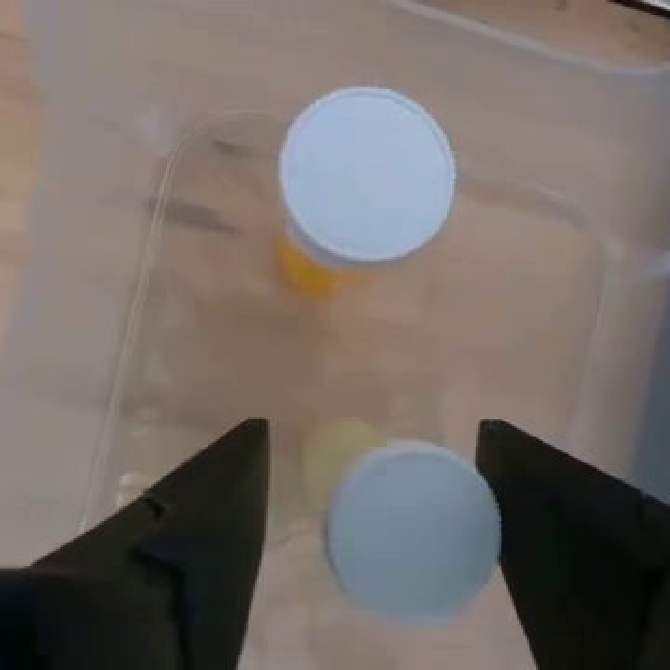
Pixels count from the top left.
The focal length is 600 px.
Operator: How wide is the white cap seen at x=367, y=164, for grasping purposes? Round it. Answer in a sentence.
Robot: The real-world width of the white cap seen at x=367, y=164 is close to 1 inch.
